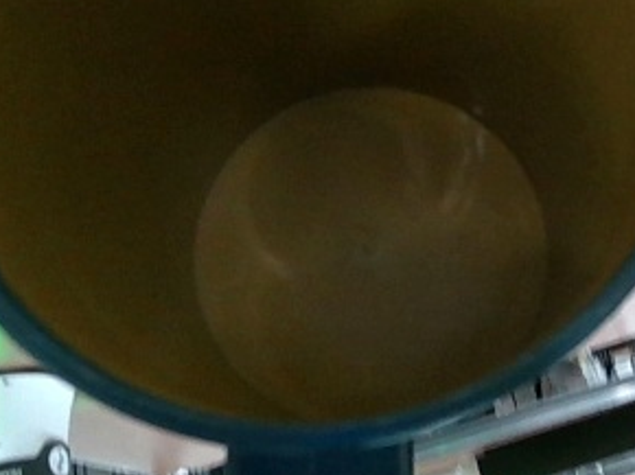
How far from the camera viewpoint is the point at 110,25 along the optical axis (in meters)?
0.123

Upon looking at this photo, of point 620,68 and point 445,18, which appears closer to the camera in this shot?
point 620,68

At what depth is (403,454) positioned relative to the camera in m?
0.103

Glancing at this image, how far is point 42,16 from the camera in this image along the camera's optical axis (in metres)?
0.112

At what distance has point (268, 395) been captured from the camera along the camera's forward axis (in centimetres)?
14.9

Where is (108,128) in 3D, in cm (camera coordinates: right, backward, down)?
(-3.0, -12.9, -1.6)

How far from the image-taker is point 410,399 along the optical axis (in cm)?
14.6

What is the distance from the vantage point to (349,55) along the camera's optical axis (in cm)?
15.5

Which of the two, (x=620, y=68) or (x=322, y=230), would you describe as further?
(x=322, y=230)

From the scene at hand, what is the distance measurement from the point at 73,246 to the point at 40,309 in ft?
0.079

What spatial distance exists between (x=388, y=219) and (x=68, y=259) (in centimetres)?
6.4

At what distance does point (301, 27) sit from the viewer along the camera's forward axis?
147 millimetres

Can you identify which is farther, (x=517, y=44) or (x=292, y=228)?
(x=292, y=228)

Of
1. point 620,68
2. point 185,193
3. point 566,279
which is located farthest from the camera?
point 185,193

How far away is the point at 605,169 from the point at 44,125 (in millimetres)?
78

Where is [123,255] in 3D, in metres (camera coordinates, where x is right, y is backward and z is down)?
(-0.029, -0.131, 0.003)

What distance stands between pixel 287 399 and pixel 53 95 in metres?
0.064

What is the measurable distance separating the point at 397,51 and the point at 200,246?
0.050m

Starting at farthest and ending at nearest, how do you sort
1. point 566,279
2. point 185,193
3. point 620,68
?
point 185,193 → point 566,279 → point 620,68

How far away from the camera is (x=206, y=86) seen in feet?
0.480

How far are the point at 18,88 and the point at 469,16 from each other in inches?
2.72

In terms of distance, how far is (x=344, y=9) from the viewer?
14.4cm

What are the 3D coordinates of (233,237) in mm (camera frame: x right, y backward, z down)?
(-15, -159, 0)
